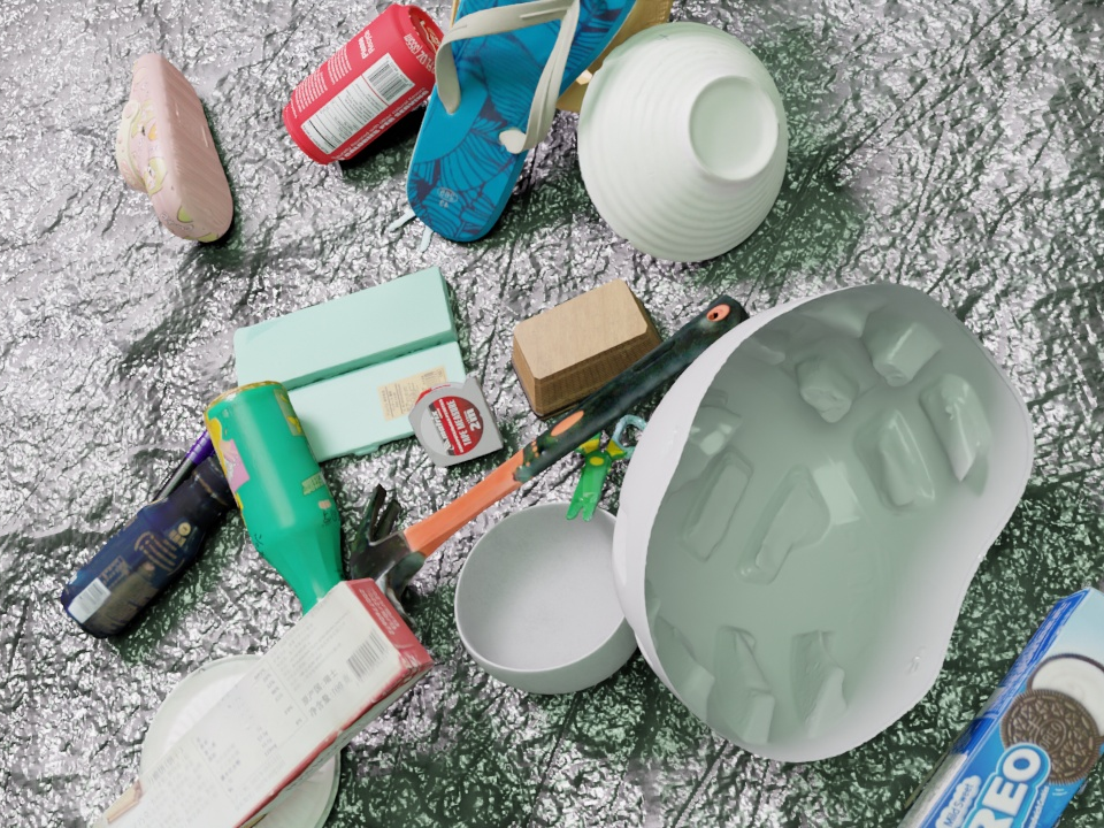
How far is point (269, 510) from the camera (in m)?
0.755
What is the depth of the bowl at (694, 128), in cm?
76.4
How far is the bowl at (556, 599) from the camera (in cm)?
72.0
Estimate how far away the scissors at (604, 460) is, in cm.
74.6
